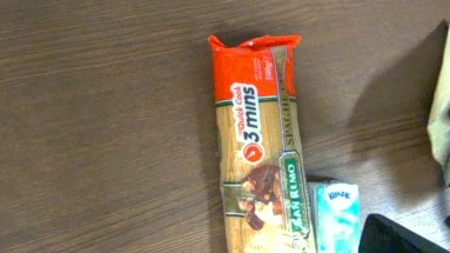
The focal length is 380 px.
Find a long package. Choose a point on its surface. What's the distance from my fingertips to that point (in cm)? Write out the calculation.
Where the fingertips would meet: pixel (171, 238), depth ≈ 9.5 cm
Long package: pixel (263, 182), depth ≈ 35.3 cm
Ahead = object depth − fingertip depth = 35.3 − 9.5 = 25.8 cm
Right of the fingertips ≈ 8.3 cm
Down from the fingertips ≈ 4.0 cm
Total distance = √(ahead² + right² + down²) = √(25.8² + 8.3² + 4.0²) = 27.4 cm
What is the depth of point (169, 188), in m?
0.37
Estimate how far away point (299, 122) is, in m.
0.41
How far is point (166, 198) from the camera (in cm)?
37.1
